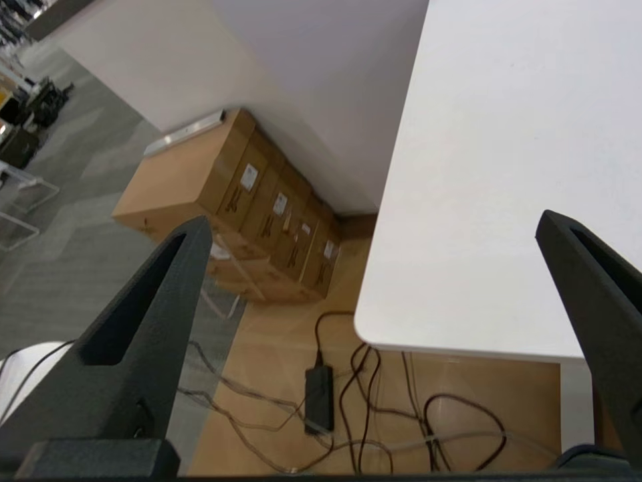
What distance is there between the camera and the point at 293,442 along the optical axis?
4.146ft

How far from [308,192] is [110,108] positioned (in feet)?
9.427

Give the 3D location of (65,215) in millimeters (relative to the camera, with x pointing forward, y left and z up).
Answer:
(3054, 1741, 175)

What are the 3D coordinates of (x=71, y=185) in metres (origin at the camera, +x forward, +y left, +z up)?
(3.281, 1.826, 0.410)

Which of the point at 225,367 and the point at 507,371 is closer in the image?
the point at 507,371

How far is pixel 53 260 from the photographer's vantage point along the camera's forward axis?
9.096ft

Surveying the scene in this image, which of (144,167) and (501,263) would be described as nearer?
(501,263)

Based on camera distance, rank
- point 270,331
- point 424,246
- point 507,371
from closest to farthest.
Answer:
point 424,246, point 507,371, point 270,331

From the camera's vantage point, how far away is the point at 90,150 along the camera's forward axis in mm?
3444

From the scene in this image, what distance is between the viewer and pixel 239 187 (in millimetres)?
1169

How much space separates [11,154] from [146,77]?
3550mm

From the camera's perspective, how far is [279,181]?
1.308 m

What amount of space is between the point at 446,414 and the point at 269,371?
2.059 ft

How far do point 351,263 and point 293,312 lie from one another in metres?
0.268

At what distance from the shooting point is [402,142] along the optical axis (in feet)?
1.767

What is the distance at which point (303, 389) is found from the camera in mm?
1341

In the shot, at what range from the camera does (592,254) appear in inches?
3.92

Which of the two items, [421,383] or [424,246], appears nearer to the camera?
[424,246]

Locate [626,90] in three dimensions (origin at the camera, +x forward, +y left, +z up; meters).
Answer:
(0.400, -0.297, 0.147)

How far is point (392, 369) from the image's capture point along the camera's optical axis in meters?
1.203

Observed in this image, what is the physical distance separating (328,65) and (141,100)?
2.145ft

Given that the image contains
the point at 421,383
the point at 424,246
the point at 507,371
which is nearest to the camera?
the point at 424,246

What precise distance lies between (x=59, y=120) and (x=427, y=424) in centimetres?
451.3
